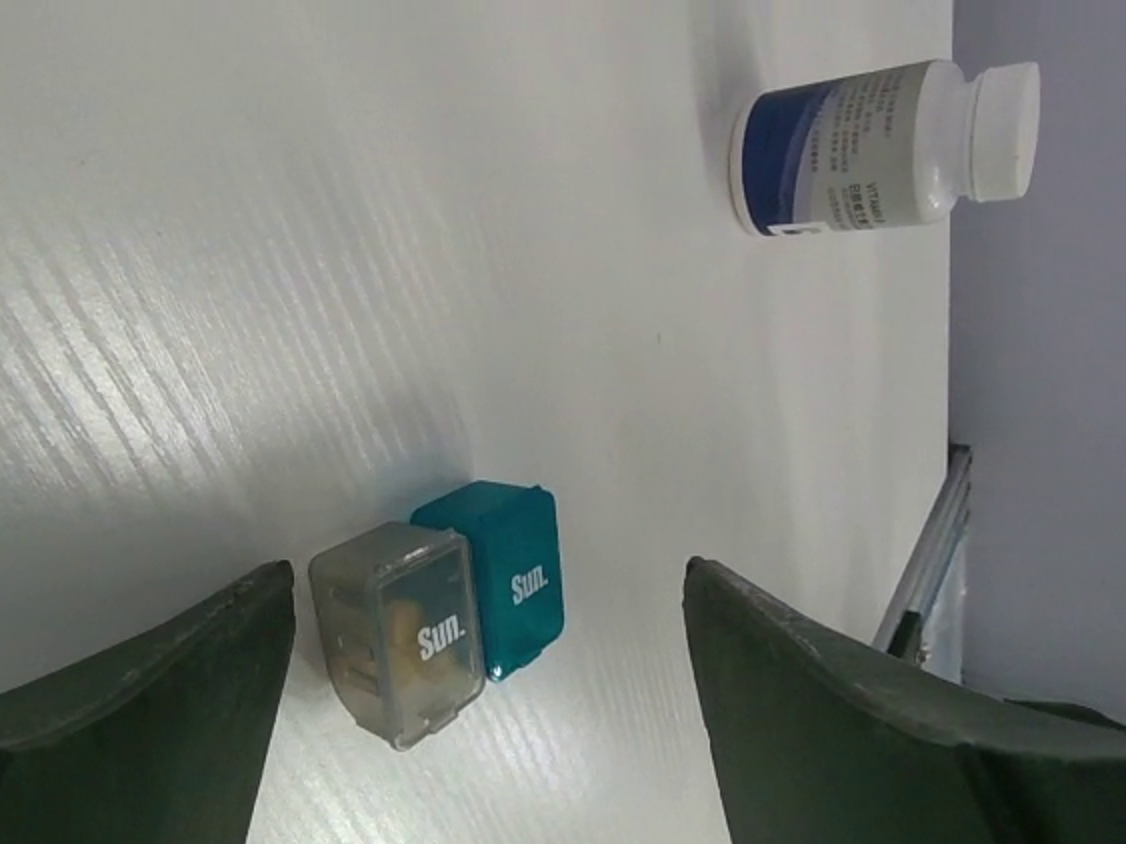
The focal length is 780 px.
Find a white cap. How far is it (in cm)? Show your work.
Position in the image: (1009, 109)
Opposite edges: (1005, 67), (1005, 199)
Span in pixels = 199 - 67 = 132 px
True span ~ 3.8 cm
Depth = focal length * true span / span in pixels = 780 * 3.8 / 132 = 22.5 cm
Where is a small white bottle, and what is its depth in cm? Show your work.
Position in the image: (879, 149)
Opposite edges: (879, 73), (895, 224)
Span in pixels = sqrt((895 - 879)**2 + (224 - 73)**2) = 152 px
True span ~ 4.8 cm
Depth = focal length * true span / span in pixels = 780 * 4.8 / 152 = 24.6 cm
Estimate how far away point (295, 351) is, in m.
0.149
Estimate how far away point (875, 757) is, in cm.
7.3
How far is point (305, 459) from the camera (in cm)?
15.4
